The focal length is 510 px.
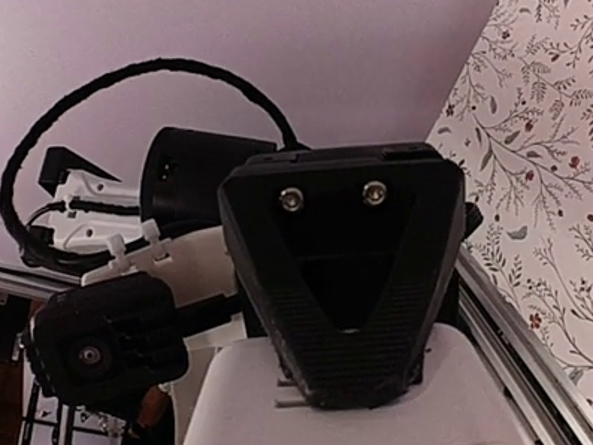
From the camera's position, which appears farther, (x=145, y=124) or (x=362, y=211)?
(x=145, y=124)

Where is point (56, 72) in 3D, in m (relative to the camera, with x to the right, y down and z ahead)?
(-0.309, -0.193, 0.588)

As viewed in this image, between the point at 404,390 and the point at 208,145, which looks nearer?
the point at 404,390

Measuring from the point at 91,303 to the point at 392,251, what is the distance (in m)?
0.096

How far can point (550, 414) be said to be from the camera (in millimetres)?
368

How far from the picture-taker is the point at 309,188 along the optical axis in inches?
5.15

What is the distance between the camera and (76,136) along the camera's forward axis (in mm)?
640

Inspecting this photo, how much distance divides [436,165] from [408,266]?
1.43 inches

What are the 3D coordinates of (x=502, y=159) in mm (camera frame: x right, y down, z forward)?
(218, -70, 511)

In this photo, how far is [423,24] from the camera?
2.049 feet

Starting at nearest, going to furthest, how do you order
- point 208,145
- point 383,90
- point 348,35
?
point 208,145, point 348,35, point 383,90

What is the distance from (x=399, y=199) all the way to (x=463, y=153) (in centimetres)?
48.5

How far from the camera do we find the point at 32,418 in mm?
3956

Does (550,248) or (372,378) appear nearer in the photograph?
(372,378)

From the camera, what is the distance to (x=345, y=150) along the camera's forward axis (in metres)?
0.149

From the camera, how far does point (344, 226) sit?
0.131 m

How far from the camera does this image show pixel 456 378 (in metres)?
0.084

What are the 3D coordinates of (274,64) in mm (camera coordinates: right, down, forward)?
(-30, -200, 628)

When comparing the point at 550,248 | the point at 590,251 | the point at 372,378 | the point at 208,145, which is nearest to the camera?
the point at 372,378

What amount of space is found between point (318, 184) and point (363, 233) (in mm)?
17

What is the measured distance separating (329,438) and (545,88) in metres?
0.498

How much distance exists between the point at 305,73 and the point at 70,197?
0.378 m

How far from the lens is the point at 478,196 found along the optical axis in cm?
53.5
